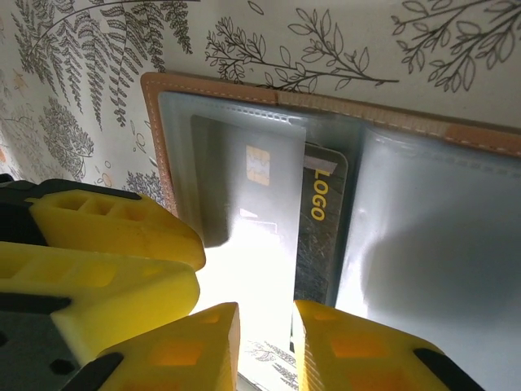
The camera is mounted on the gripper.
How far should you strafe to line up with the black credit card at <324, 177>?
Should be 1.6 cm to the right.
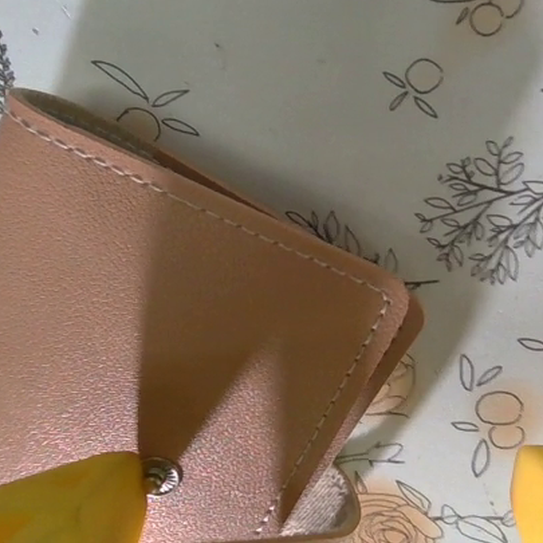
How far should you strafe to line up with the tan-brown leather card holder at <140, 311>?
Should be 3.0 cm to the left.
